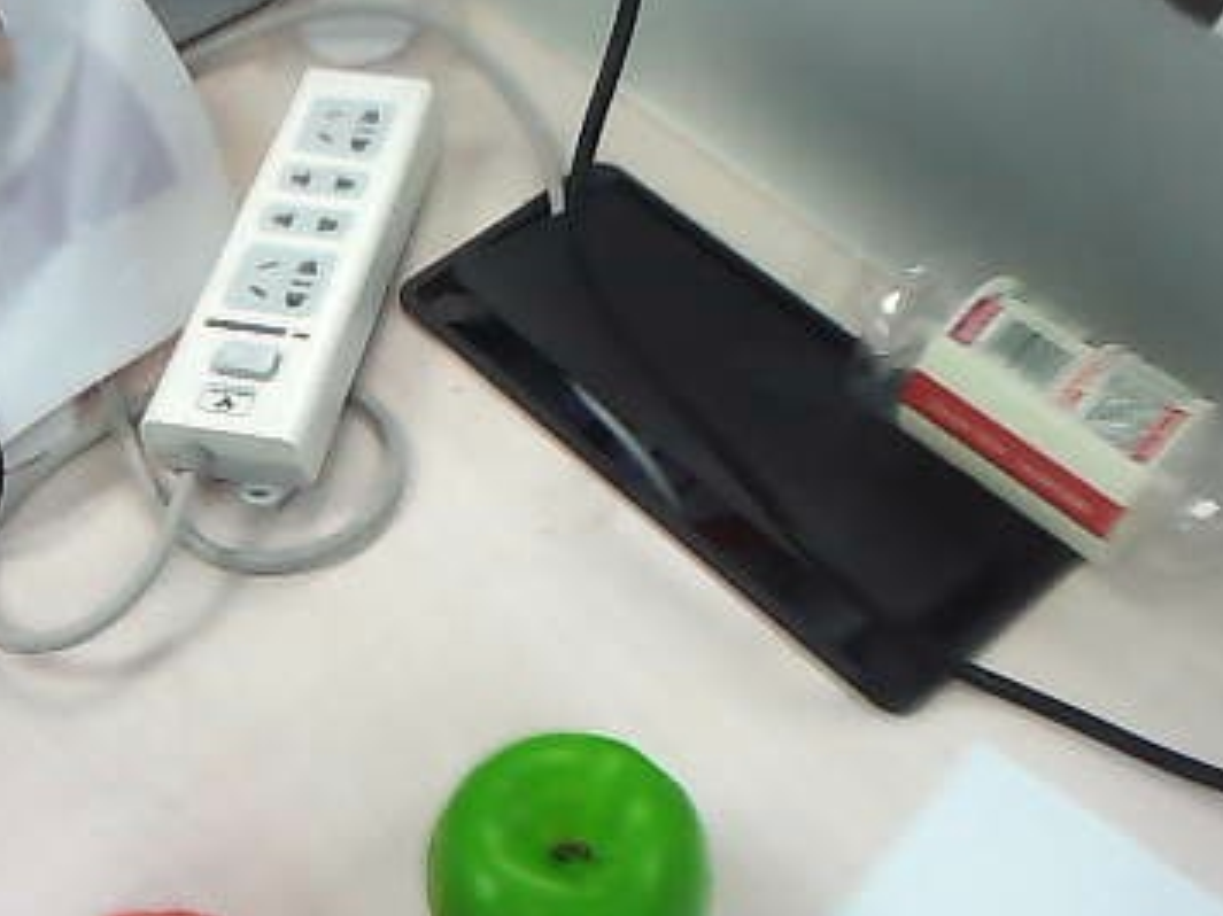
- If the power strip and the green apple swapped places, would the power strip end up farther left in the picture?
= no
- If I'm looking into the lens and want the green apple moved next to the power strip, do I move it to my left or right?
= right
- If the gripper ignored the item closer to the image's top edge, which of the green apple or the power strip would it pick?
= the green apple
- Using the usual image convention with the origin at the top-left corner, which has a greater row index: the power strip or the green apple?
= the green apple
